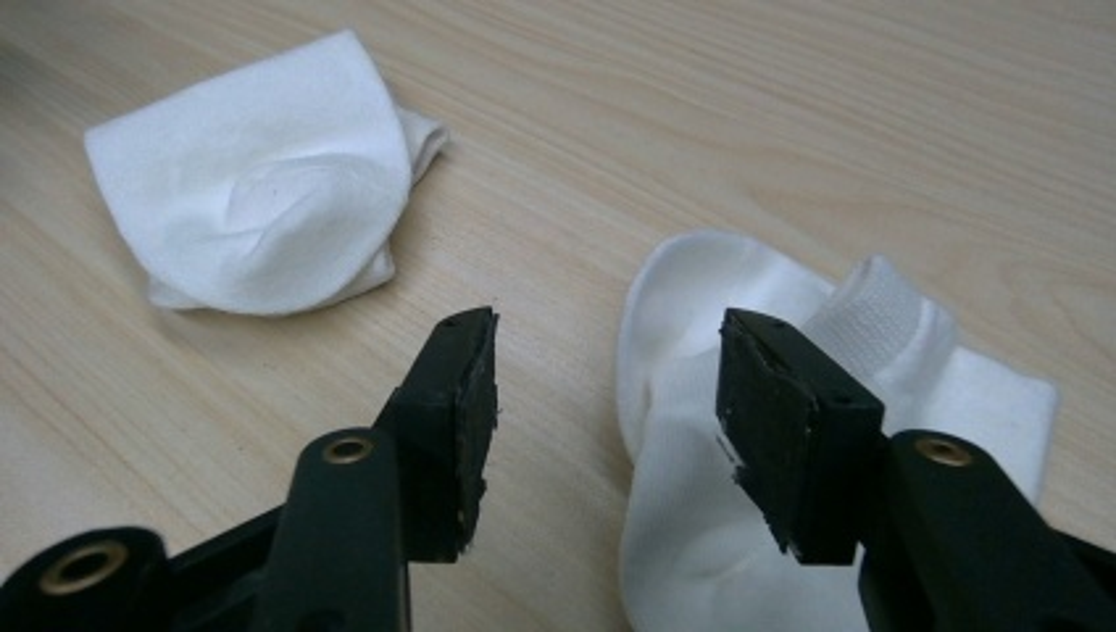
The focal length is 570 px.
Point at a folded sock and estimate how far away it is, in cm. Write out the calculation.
Position in the image: (267, 198)
Edge pixels: (126, 243), (443, 128)
Apparent size = √((443 − 126)² + (243 − 128)²) = 337 px
Actual size ≈ 9.2 cm
Distance = focal length × actual size / apparent size = 570 × 9.2 / 337 = 15.6 cm
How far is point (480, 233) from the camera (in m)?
0.169
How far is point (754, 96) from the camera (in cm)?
20.6
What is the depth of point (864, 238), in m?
0.171
